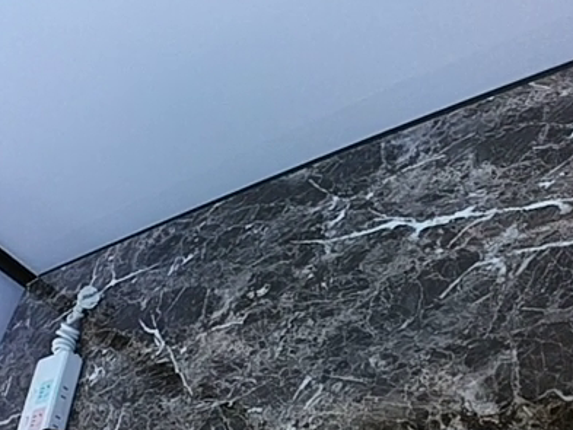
Looking at this photo, what's the depth of pixel (356, 181)? Use millimetres. A rough figure will do. Answer: Roughly 527 mm from the viewpoint.
Identify whichever of pixel (140, 196) and pixel (513, 429) lies farther from the camera. Answer: I'd go with pixel (140, 196).
depth of pixel (349, 397)
Use millimetres. A rough figure will do. Answer: 364 mm.
Between pixel (363, 401) and pixel (222, 168), what's closest to the camera? Answer: Pixel (363, 401) is nearer the lens.
What's the distance between pixel (349, 397) and pixel (363, 401)? Use millimetres. A rough figure will do. Answer: Somewhere around 14 mm.
